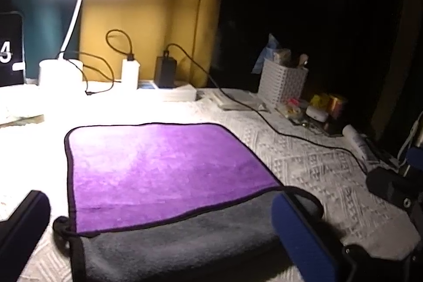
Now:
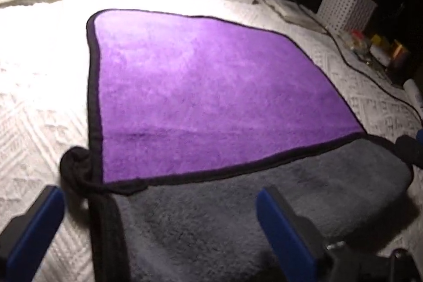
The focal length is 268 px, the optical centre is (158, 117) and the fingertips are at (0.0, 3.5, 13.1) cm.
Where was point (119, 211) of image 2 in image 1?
[83, 244]
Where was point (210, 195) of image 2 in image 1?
[135, 236]
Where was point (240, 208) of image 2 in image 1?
[154, 242]
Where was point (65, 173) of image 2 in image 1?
[55, 229]
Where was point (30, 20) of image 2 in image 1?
[24, 136]
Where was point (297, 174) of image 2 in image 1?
[201, 222]
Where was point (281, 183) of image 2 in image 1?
[188, 228]
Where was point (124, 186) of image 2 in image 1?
[88, 233]
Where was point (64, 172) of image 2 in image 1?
[55, 228]
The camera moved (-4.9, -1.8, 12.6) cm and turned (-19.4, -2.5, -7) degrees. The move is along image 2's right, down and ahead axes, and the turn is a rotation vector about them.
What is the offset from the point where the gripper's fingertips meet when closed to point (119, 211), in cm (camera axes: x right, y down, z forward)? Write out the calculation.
Same point in image 1: (83, 244)
Lens distortion: too large to triangulate
Depth by eye ~ 12.0 cm
Right of the camera ~ -1.8 cm
Down from the camera ~ 4.4 cm
Offset = (right, down, depth) - fingertips = (-1.8, 4.4, 12.0) - (0.0, 3.5, 13.1) = (-1.8, 0.9, -1.1) cm
Would closing now pinch that exact spot? yes
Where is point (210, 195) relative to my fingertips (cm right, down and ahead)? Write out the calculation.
Same point in image 1: (135, 236)
Lens distortion: noticeable, but triangulation still works here
Without the rotation = (135, 236) rotated by (19.4, 2.5, 7) degrees = (140, 136)
Parallax in x = 140 - 210 = -70 px
Pixels from centre = 140 - 158 = -18 px
Depth = (focal length * move right - pixels from centre * move ahead) / parallax = (268 * (-4.9) - (-18) * 12.6) / (-70) = (-1313.2 - (-226.8)) / (-70) = -1086.4 / (-70) = 15.5 cm
Right of the camera ~ 3.1 cm
Down from the camera ~ 4.6 cm
Offset = (right, down, depth) - fingertips = (3.1, 4.6, 15.5) - (0.0, 3.5, 13.1) = (3.1, 1.1, 2.4) cm
Would closing now pinch that exact spot? no
